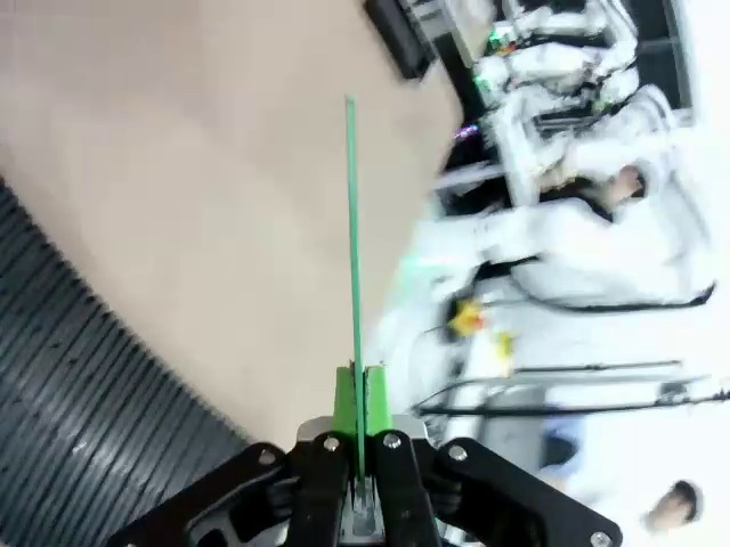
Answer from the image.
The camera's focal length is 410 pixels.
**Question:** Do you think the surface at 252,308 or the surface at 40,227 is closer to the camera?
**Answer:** That would be the surface at 40,227.

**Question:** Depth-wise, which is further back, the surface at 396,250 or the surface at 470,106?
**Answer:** The surface at 470,106, by depth.

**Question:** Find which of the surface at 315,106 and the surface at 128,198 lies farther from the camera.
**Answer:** The surface at 315,106, by depth.

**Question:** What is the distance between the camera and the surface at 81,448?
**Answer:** Looks like 8.0 inches.

